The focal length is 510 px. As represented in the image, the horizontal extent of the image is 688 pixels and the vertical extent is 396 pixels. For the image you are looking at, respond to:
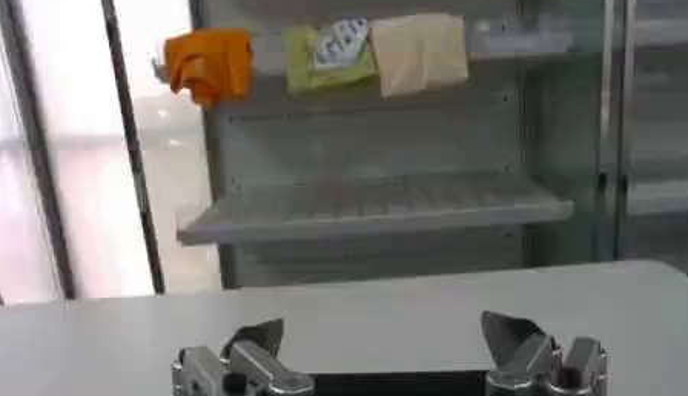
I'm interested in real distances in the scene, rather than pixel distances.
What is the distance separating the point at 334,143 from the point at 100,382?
3.688 feet

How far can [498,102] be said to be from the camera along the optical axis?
1443mm

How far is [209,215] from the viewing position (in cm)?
128.8

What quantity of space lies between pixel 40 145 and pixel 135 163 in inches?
39.43

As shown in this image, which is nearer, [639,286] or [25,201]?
[639,286]

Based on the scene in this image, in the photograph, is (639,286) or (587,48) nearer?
(639,286)

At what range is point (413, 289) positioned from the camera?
0.58 metres

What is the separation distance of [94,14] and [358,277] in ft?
3.98

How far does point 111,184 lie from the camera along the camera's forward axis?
183.3cm

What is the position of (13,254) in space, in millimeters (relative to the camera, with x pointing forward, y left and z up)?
(1949, 1232, -211)

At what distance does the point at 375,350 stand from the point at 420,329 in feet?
0.19

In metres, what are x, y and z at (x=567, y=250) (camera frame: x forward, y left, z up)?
(1.204, -0.546, -0.129)

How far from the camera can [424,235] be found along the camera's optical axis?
4.927 feet

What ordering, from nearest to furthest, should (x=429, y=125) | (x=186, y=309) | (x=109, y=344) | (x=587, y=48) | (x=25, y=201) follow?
(x=109, y=344) → (x=186, y=309) → (x=587, y=48) → (x=429, y=125) → (x=25, y=201)

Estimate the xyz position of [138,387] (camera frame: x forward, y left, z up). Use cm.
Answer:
(42.8, 17.2, -15.9)

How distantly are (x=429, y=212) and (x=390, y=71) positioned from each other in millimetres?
320

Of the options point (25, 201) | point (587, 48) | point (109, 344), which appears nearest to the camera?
point (109, 344)

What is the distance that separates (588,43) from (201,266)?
1.38 metres

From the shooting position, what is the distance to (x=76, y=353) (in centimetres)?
50.0

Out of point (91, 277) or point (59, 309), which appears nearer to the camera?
point (59, 309)

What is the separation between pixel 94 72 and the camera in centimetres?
176.2

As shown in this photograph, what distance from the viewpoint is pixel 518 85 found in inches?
56.21

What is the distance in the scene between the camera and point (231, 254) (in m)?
1.57
